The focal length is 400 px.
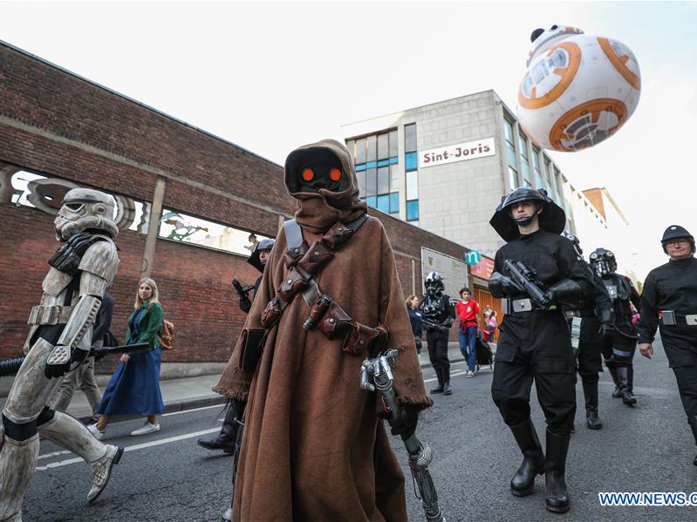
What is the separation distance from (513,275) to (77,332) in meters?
3.16

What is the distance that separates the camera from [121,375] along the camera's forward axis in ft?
16.0

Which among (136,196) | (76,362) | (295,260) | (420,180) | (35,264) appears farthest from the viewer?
(420,180)

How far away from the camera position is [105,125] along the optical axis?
355 inches

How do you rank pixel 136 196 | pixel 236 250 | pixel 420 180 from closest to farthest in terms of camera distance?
1. pixel 136 196
2. pixel 236 250
3. pixel 420 180

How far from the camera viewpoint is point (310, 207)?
6.34 ft

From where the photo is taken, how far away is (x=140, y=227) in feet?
30.9

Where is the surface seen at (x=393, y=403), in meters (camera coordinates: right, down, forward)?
(0.18, 0.57, 1.61)

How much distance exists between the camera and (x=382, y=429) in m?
1.90

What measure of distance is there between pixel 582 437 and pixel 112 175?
992 cm

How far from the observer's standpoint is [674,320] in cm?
381

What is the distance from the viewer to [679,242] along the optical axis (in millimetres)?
4028

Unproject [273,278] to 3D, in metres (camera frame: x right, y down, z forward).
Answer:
(-0.37, 0.09, 1.99)

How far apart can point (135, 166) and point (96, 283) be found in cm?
787

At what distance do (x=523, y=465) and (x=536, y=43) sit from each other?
6508 millimetres

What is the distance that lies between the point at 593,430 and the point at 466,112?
30.2 meters

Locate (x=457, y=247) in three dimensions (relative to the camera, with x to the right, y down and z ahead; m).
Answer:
(6.46, -0.77, 23.90)

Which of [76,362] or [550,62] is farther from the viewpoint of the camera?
[550,62]

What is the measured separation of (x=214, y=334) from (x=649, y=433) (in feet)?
30.3

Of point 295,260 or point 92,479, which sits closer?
point 295,260

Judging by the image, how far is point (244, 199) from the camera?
1182cm

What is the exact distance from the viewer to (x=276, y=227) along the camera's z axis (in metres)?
12.5

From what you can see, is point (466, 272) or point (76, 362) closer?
point (76, 362)
